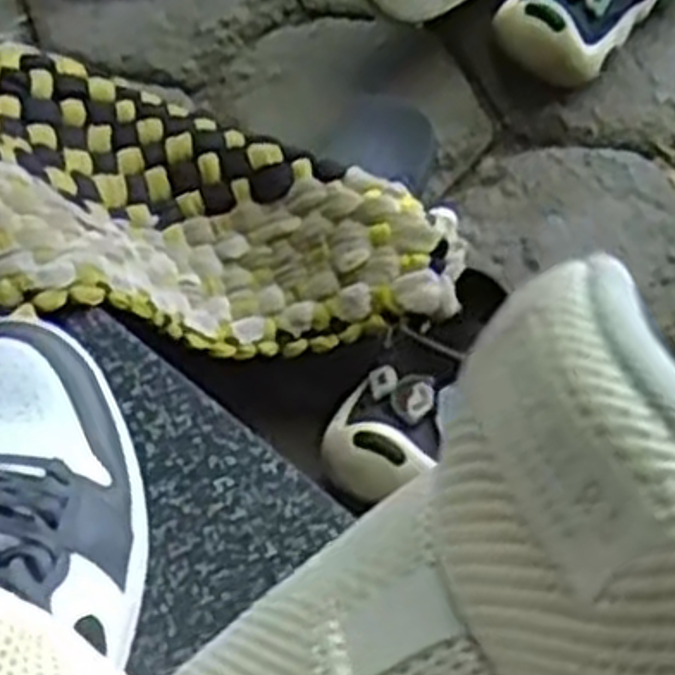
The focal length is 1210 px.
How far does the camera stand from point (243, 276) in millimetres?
764

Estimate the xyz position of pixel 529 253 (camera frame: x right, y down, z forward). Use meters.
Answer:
(0.131, -0.056, 0.842)

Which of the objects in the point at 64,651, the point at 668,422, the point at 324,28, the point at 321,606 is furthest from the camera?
the point at 324,28

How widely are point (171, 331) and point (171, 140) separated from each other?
166mm

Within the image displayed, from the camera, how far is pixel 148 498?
0.582 metres

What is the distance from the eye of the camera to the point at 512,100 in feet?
3.040

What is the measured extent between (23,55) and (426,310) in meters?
0.316

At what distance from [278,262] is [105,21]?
32.7 centimetres

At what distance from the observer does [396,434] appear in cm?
70.2

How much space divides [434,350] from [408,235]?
7.4 cm

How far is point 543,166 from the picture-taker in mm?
888

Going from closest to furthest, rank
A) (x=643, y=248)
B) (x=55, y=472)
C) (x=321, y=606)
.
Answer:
(x=321, y=606)
(x=55, y=472)
(x=643, y=248)

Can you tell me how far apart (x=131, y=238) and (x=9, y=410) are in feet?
0.716

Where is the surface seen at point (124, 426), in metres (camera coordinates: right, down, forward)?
(-0.104, 0.043, 0.589)

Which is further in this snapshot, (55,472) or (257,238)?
(257,238)

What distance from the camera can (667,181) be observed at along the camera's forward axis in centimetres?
88.4

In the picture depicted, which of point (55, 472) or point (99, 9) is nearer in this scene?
point (55, 472)

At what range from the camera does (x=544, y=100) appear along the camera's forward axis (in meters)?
0.919

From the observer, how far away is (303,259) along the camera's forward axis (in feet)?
2.493

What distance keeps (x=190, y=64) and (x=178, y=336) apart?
32.8 cm

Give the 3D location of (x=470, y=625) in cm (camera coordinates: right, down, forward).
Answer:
(1.8, 3.9, 16.0)

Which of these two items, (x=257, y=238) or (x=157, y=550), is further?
(x=257, y=238)

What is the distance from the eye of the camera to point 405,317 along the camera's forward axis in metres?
0.742
